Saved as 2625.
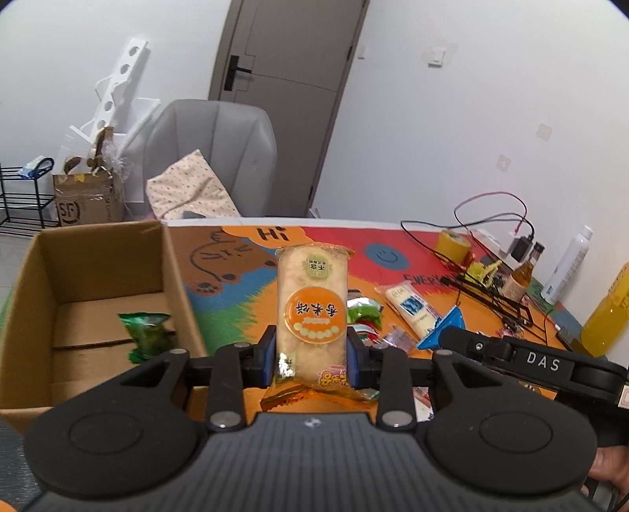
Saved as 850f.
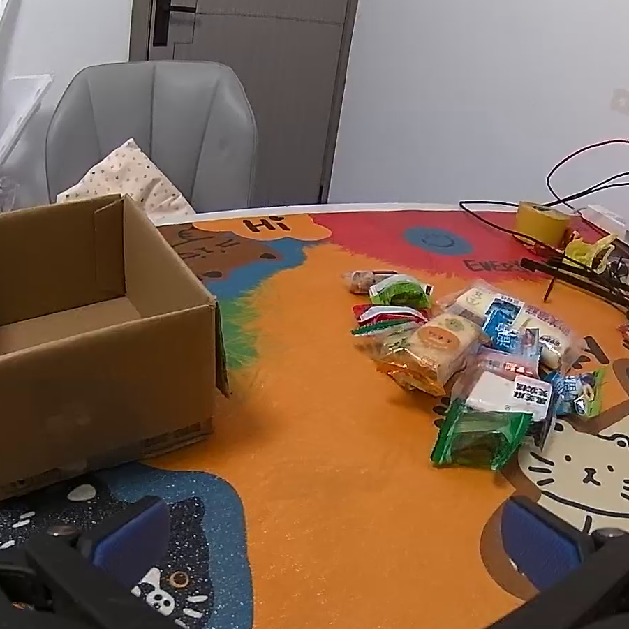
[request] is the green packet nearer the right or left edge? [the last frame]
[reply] Right.
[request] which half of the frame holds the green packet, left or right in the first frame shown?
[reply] Left.
